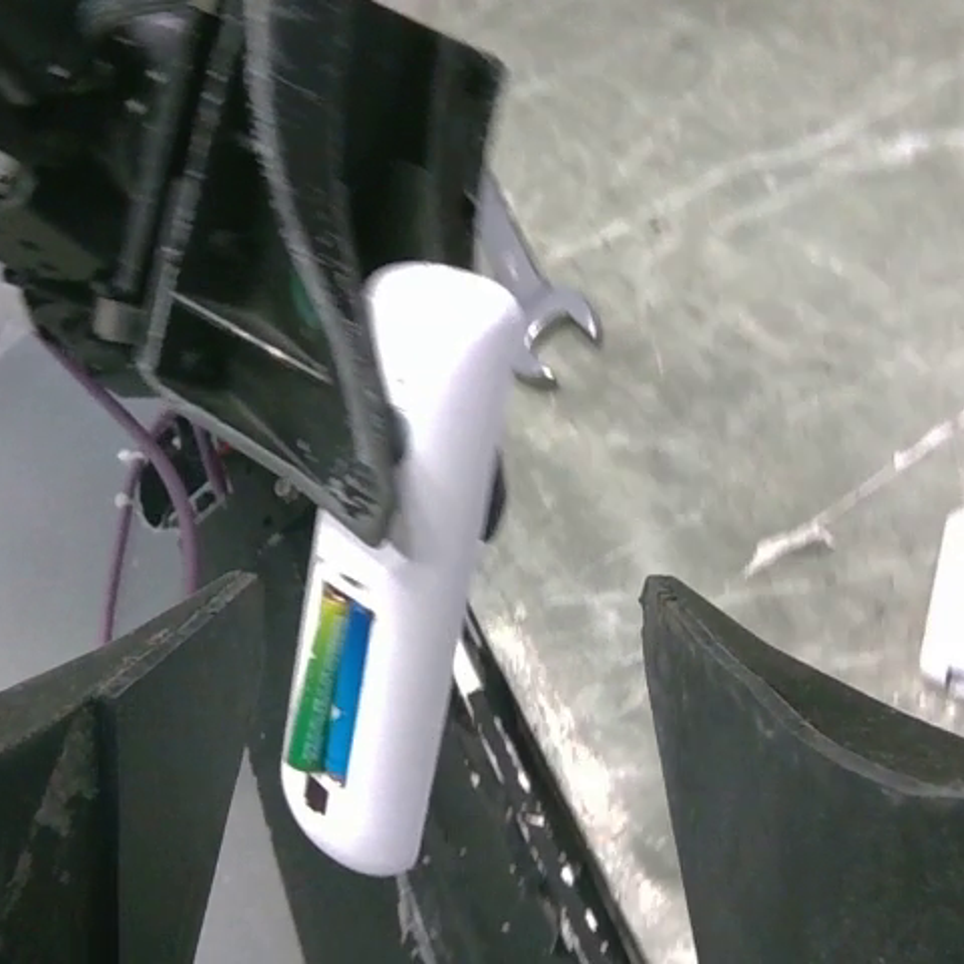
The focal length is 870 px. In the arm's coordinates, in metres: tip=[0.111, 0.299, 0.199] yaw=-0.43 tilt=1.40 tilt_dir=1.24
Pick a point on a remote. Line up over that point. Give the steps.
Remote: at (428, 523)
Spot straight below the gripper: (757, 767)
Offset right in the image ≈ -0.017 m
Offset up in the image ≈ 0.024 m
Image right, in the arm's axes = (cos(yaw), sin(yaw)) = (cos(-0.43), sin(-0.43)) = (0.909, -0.417)
Image up, in the arm's axes = (-sin(yaw), cos(yaw)) = (0.417, 0.909)
Move = offset right × image right + offset up × image up = -0.017 × (0.909, -0.417) + 0.024 × (0.417, 0.909) = (-0.005, 0.029) m
Target = tip + move = (0.111, 0.299) + (-0.005, 0.029) = (0.106, 0.328) m
Length of the move = √((-0.005)² + 0.029²) = 0.029 m
Already lined up (within 0.02 m)? 0.029 ≥ 0.02, so no
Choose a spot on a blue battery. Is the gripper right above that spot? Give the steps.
Blue battery: at (350, 687)
Spot straight below the gripper: (757, 767)
Offset right in the image ≈ -0.048 m
Offset up in the image ≈ -0.002 m
Image right, in the arm's axes = (cos(yaw), sin(yaw)) = (cos(-0.43), sin(-0.43)) = (0.909, -0.417)
Image up, in the arm's axes = (-sin(yaw), cos(yaw)) = (0.417, 0.909)
Move = offset right × image right + offset up × image up = -0.048 × (0.909, -0.417) + (-0.002) × (0.417, 0.909) = (-0.044, 0.018) m
Target = tip + move = (0.111, 0.299) + (-0.044, 0.018) = (0.067, 0.317) m
Length of the move = √((-0.044)² + 0.018²) = 0.048 m
Lined up (within 0.02 m)? 0.048 ≥ 0.02, so no
